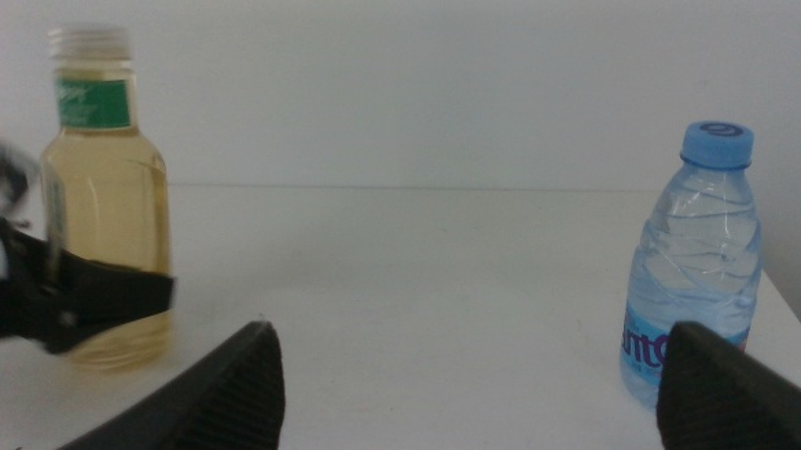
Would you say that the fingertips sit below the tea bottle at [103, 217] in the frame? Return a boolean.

true

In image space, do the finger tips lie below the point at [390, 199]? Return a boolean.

true

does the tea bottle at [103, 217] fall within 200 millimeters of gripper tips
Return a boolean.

false

